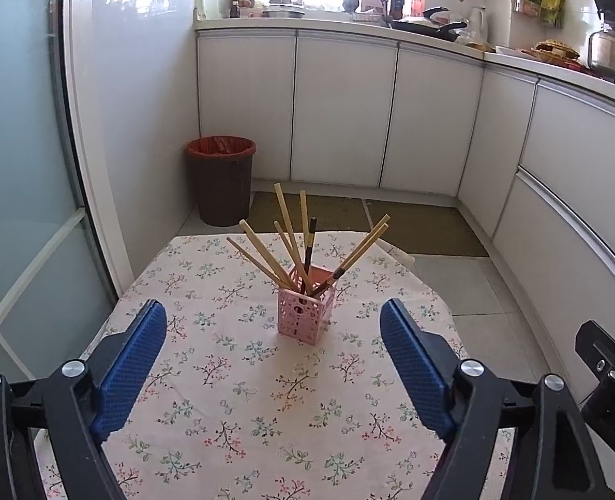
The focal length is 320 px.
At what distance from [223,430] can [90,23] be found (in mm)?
619

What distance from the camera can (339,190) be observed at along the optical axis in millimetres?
1449

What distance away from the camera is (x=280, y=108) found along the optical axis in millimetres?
1199

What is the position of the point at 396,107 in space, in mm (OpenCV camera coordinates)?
(378, -572, 1187)

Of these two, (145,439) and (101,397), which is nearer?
(101,397)

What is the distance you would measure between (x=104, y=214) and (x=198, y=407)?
0.355 metres

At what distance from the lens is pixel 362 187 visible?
143.1cm

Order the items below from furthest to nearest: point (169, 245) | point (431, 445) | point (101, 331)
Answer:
1. point (169, 245)
2. point (101, 331)
3. point (431, 445)

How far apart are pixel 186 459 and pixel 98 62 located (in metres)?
0.755

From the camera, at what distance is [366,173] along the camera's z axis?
1373 millimetres

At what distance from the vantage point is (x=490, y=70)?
1.009 m

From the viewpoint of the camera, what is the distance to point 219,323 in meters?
0.513

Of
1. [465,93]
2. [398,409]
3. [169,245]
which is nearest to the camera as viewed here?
[398,409]

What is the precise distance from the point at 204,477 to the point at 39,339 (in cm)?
28.6

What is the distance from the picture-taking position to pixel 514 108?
2.942ft

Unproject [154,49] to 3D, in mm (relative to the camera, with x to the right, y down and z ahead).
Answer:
(-440, -584, 723)

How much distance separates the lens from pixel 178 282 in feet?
1.897

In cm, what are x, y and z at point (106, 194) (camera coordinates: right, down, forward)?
(-34.8, -9.1, 47.0)

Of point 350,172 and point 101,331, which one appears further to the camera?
point 350,172

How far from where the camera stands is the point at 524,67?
76.3cm

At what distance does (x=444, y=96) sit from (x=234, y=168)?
3.005 ft

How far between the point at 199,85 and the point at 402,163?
3.058ft

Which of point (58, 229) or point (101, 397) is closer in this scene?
point (101, 397)
